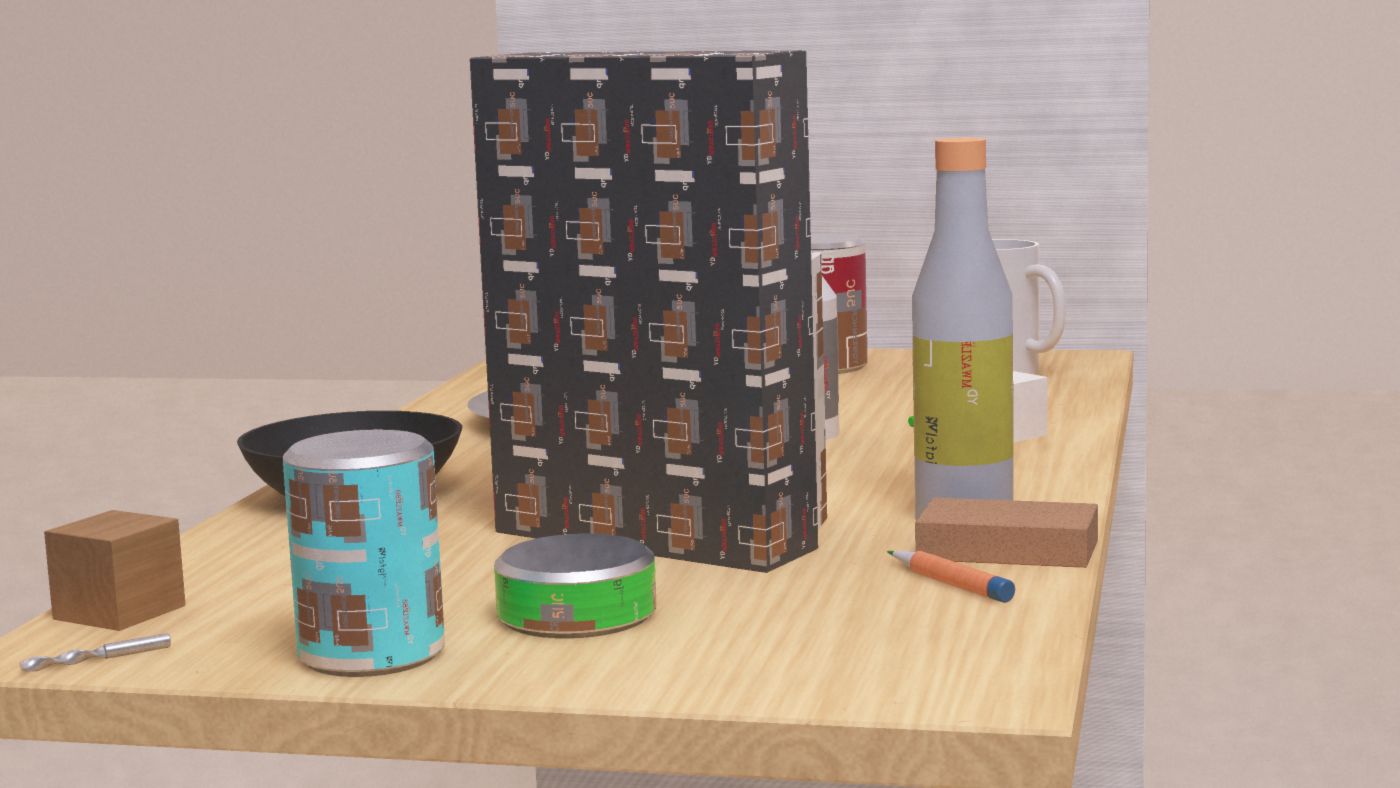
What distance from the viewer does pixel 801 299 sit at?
1.210m

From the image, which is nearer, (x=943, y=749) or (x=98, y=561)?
(x=943, y=749)

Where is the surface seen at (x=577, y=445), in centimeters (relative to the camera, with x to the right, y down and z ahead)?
(-7.2, 3.0, 126.2)

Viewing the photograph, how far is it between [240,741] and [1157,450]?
4315 mm

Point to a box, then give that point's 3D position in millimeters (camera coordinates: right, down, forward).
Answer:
(650, 299), at (-28, -54, 1213)

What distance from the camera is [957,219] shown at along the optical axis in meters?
1.256

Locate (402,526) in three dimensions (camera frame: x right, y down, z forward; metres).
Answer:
(-0.145, 0.065, 1.039)

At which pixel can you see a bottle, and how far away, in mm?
(962, 342), 1256 mm

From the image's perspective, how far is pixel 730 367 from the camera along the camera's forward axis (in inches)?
46.89

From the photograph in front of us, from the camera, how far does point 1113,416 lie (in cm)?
157.9

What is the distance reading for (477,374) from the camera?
1.833m

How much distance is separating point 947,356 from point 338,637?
0.414m

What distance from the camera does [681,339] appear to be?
47.48 inches

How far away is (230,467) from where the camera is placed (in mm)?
5303

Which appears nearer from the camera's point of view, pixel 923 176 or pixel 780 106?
pixel 780 106

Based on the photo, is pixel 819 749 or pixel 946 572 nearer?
pixel 819 749

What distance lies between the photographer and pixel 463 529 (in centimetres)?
132.2

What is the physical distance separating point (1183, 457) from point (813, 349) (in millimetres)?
3989

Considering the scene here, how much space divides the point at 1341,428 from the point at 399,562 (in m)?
4.608
